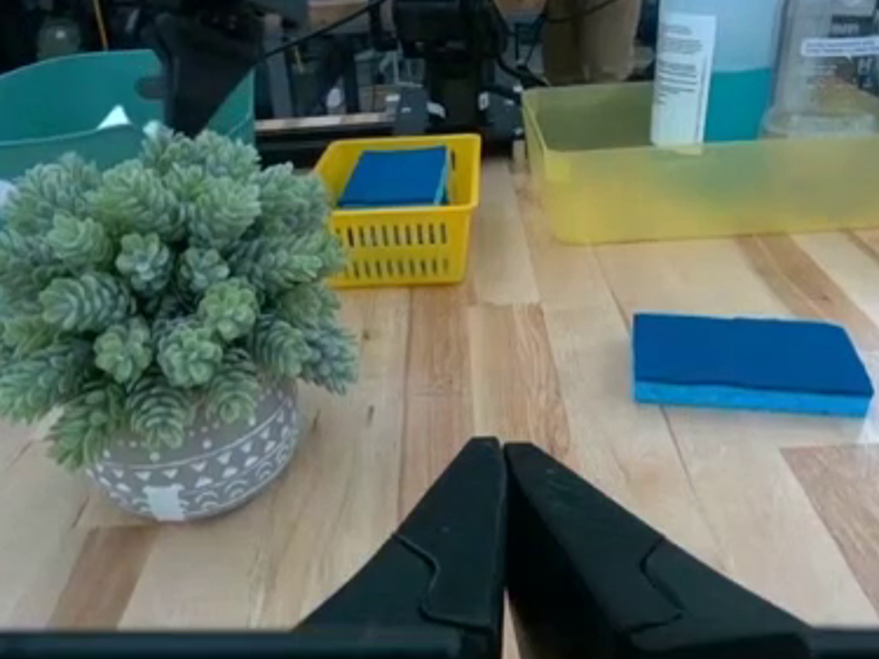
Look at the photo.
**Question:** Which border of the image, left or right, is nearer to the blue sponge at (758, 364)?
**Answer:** Right.

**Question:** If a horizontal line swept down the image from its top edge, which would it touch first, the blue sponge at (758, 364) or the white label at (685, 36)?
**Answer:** The white label.

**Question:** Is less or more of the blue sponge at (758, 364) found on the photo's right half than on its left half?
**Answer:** More.

